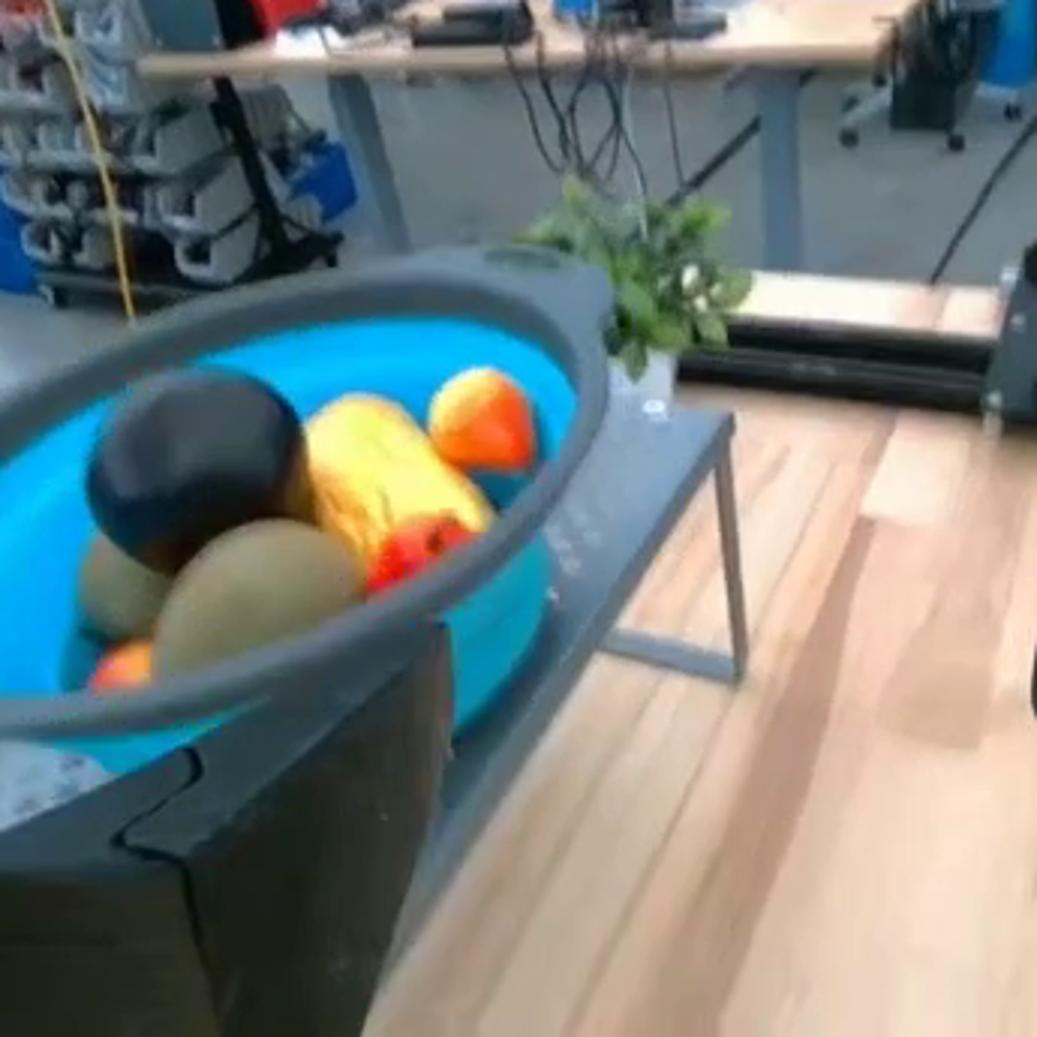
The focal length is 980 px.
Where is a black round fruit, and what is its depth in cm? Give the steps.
Pixel: (196, 467)
Edges: (92, 503), (300, 424)
Size in the image = √((300 − 92)² + (503 − 424)²) = 222 px
Physical size ≈ 5.4 cm
Distance = focal length × physical size ÷ size in the image = 980 × 5.4 ÷ 222 = 23.8 cm
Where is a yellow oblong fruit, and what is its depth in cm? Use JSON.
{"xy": [386, 479], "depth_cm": 28.0}
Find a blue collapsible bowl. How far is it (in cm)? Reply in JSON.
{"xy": [518, 314], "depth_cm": 30.3}
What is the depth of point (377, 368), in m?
0.329
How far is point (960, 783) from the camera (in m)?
0.416
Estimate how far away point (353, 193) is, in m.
3.306
